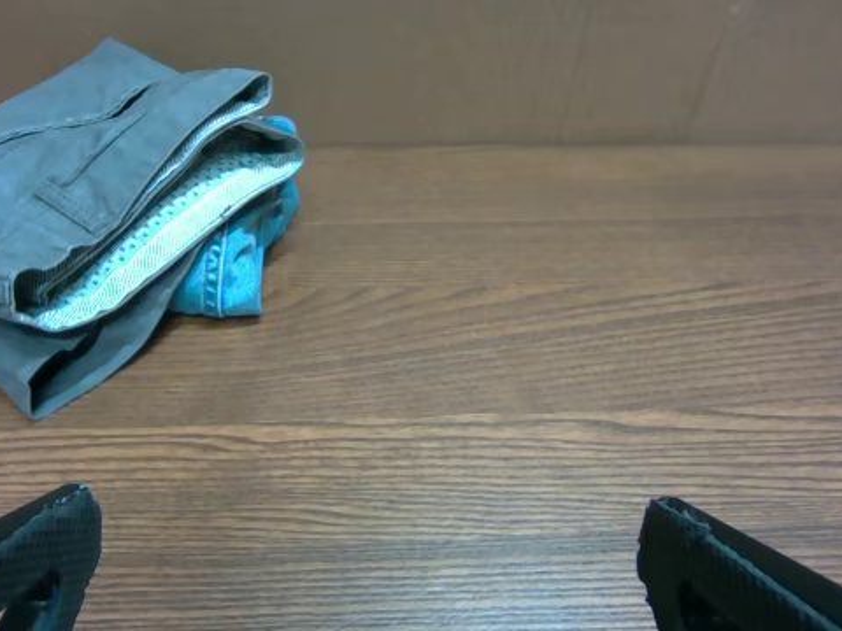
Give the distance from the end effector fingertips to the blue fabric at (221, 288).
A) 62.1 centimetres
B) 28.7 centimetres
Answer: B)
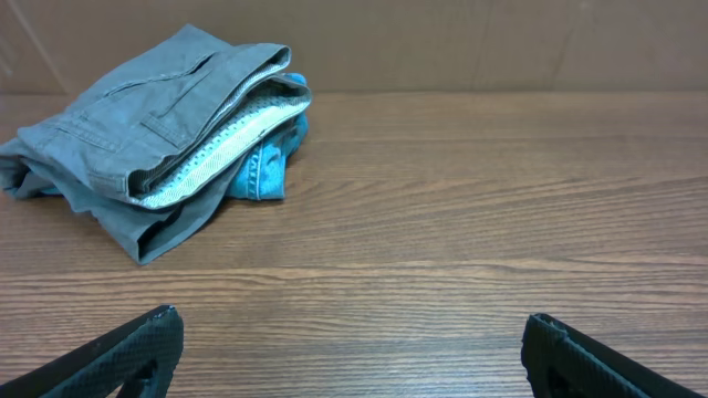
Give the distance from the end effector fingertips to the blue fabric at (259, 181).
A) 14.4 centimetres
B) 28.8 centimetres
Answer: B)
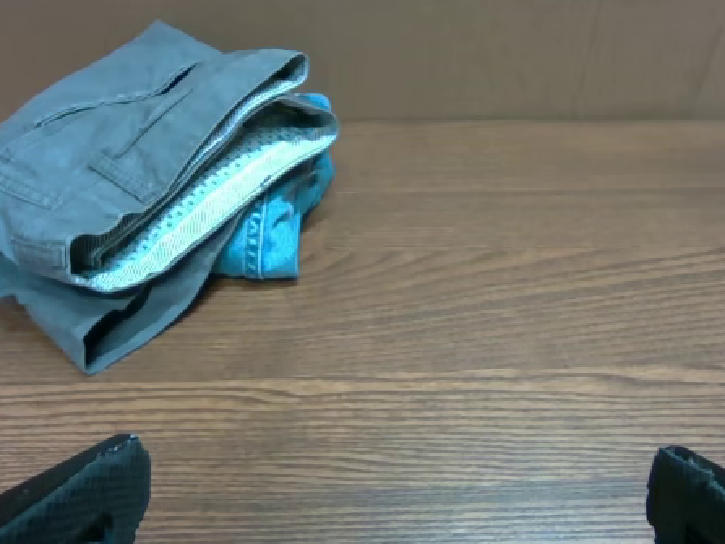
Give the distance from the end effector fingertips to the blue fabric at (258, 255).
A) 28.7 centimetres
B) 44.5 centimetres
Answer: A)
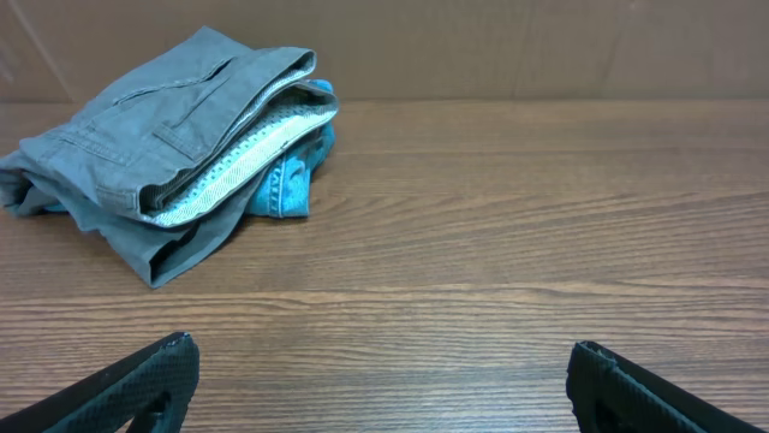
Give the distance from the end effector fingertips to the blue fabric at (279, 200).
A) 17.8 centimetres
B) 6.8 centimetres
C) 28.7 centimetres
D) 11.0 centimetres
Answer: C)
